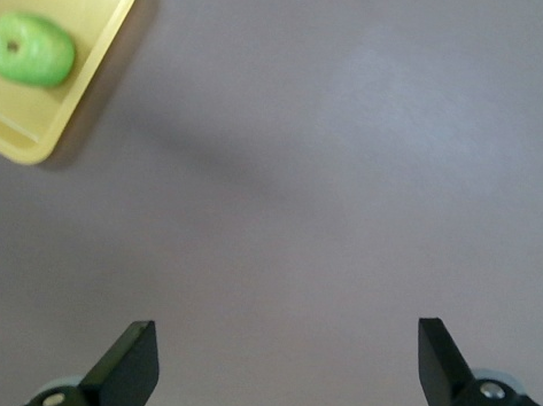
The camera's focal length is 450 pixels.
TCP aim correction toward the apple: 280mm left, 144mm up
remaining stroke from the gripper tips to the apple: 308mm
